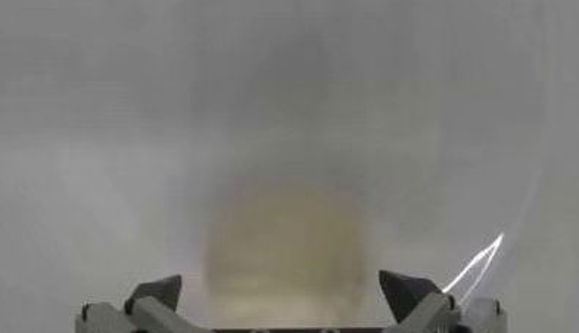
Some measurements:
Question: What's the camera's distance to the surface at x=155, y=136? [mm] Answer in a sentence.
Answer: The surface at x=155, y=136 has a depth from the camera of 231 millimetres.

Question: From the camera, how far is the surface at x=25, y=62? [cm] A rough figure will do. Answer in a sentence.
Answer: Measured from the camera, the surface at x=25, y=62 is 21 centimetres away.

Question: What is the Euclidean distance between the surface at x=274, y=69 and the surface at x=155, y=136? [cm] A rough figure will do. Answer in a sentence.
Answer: In the real scene, the surface at x=274, y=69 and the surface at x=155, y=136 are separated by 7 centimetres, point to point.

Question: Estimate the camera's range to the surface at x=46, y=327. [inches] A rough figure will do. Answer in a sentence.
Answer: From where the picture was taken, the surface at x=46, y=327 is about 9 inches away.

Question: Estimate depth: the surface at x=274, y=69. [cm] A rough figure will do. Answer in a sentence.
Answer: The surface at x=274, y=69 appears at a camera distance of 24 centimetres.

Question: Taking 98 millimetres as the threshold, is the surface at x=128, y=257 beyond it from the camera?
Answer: yes

